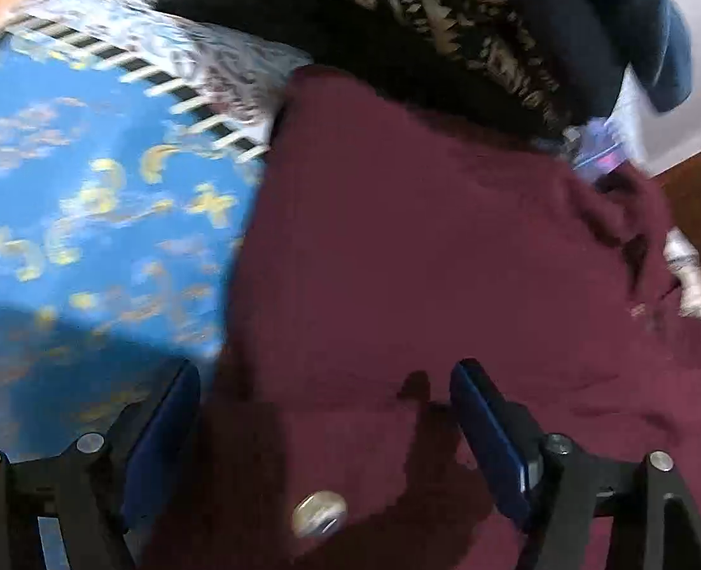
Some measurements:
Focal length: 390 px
1. Distance of pixel <106, 125> from the lens?
8.9 centimeters
2. Check whether the distance from the camera to pixel <218, 354> is below 21 centimeters.
yes
3. So how far away from us is pixel <197, 9> in this picture?
12.3 centimeters
4. what is distance of pixel <128, 334> to the camera
9.4 centimeters
5. I'd like the distance from the camera to pixel <139, 480>.
6.5 centimeters
6. Give the depth of pixel <145, 28> relative to the camera.
9.9 centimeters
7. Can you tell how far pixel <252, 16> is from the camera?
13.0 centimeters
8. How much distance lies between pixel <145, 28> and pixel <106, 125>, point to point?
4.4 centimeters
